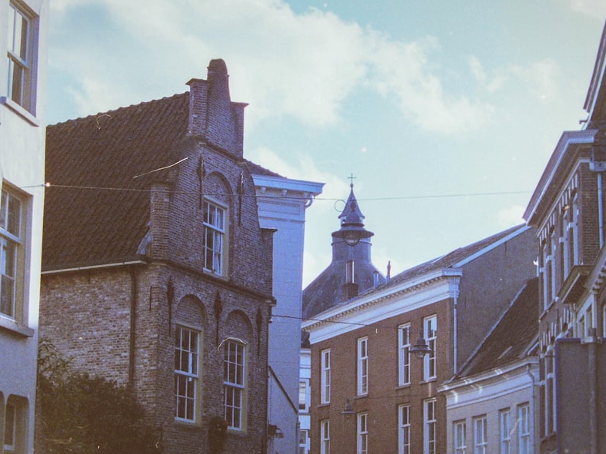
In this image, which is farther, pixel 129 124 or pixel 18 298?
pixel 129 124

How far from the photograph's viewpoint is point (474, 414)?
1751 inches

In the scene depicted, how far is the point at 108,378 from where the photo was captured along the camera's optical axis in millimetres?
28490

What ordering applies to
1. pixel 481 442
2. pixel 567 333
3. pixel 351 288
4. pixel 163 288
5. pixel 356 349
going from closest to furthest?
pixel 163 288, pixel 567 333, pixel 481 442, pixel 356 349, pixel 351 288

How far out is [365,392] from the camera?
53.3 m

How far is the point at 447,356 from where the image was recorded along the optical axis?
47.4 metres

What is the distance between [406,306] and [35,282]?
3170cm

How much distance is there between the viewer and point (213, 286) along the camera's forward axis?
30.7 metres

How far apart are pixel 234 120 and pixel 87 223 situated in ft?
15.0

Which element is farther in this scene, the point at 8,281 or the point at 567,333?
the point at 567,333

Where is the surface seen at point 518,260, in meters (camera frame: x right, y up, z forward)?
(8.04, -1.23, 48.91)

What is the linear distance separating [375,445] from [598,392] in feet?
132

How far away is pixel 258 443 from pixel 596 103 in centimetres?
1175

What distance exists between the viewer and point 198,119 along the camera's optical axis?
3115cm

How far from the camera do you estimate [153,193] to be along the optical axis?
29.2 m

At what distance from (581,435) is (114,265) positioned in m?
18.1

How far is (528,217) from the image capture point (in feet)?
133

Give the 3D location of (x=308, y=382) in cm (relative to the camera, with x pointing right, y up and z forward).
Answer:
(33, -876, 7407)

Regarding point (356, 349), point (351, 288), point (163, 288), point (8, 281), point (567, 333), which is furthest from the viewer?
point (351, 288)

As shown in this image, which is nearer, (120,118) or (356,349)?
(120,118)

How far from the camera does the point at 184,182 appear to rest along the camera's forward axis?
30.0 meters

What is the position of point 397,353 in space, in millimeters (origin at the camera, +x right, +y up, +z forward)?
(3685, -4924, 50960)

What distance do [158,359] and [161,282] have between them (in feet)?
5.51
